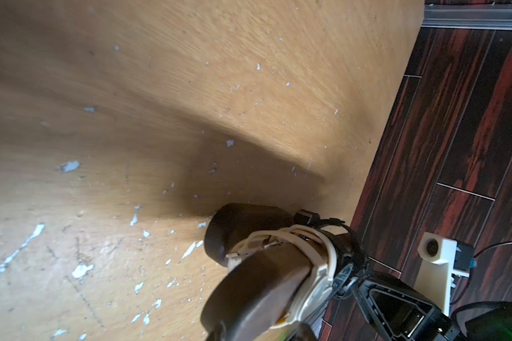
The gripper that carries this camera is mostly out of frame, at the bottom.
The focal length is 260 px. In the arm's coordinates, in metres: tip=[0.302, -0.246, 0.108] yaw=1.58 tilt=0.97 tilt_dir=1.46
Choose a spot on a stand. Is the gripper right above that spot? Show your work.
Stand: pixel (254, 300)
Where the gripper would land: (115, 233)
Gap right in the picture: about 0.018 m
Gap up in the picture: about -0.011 m
Picture right, in the arm's axes = (cos(yaw), sin(yaw)) = (cos(1.58), sin(1.58)) = (-0.009, 1.000)
Picture up, in the arm's axes = (-sin(yaw), cos(yaw)) = (-1.000, -0.009)
Move = gap right * picture right + gap up * picture up = 0.018 * (-0.009, 1.000) + (-0.011) * (-1.000, -0.009) = (0.011, 0.018) m
New position = tip + move = (0.302, -0.246) + (0.011, 0.018) = (0.313, -0.228) m
Length of the move = sqrt(0.011^2 + 0.018^2) = 0.021 m
Lined up (within 0.02 m)? 0.021 >= 0.02, so no
